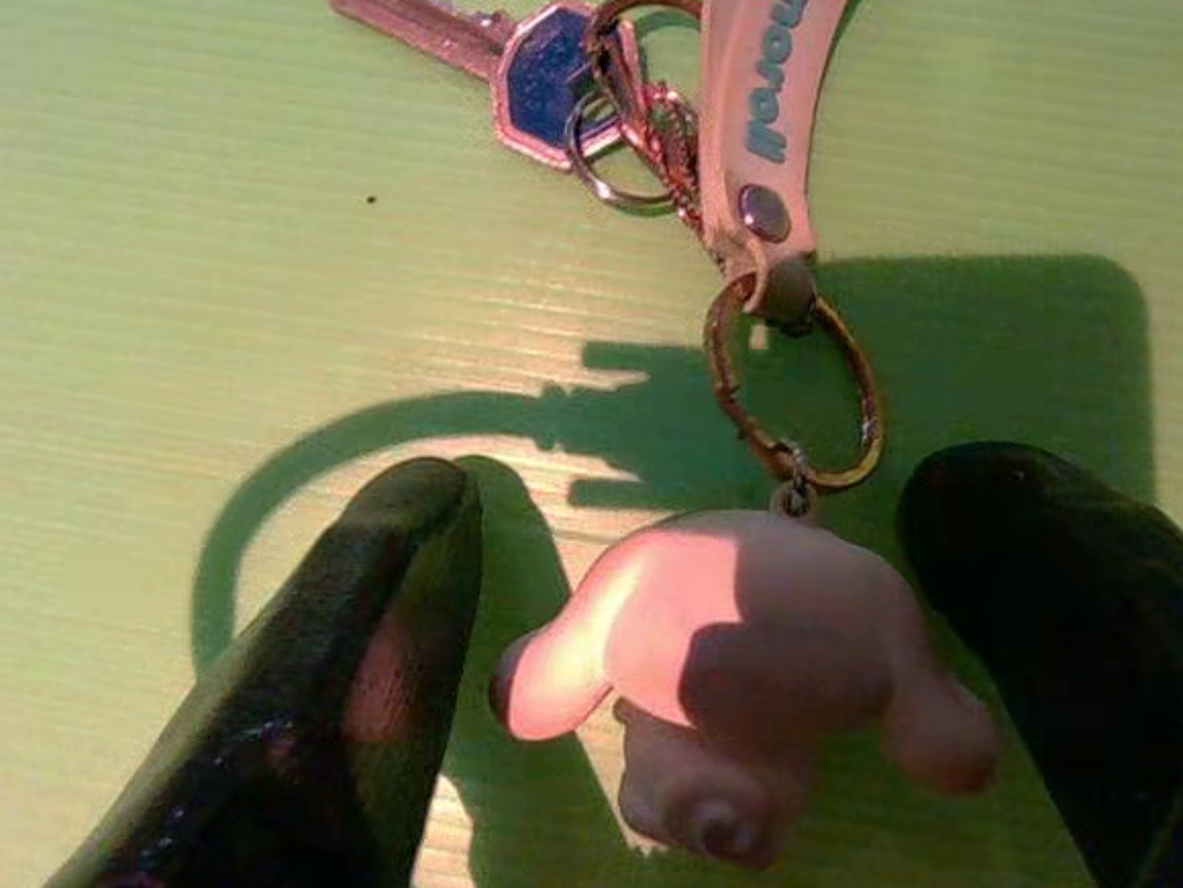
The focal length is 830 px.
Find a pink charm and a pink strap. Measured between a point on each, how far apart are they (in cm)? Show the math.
Pink charm: pixel (743, 672), depth ≈ 8.1 cm
Pink strap: pixel (761, 60), depth ≈ 9.6 cm
Offset across the image ≈ 6.7 cm
Depth offset = 9.6 - 8.1 = 1.5 cm
Distance = √(offset across the image² + depth offset²) = √(6.7² + 1.5²) = 6.9 cm
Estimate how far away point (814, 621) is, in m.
0.081
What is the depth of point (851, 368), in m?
0.106
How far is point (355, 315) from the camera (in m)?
0.112
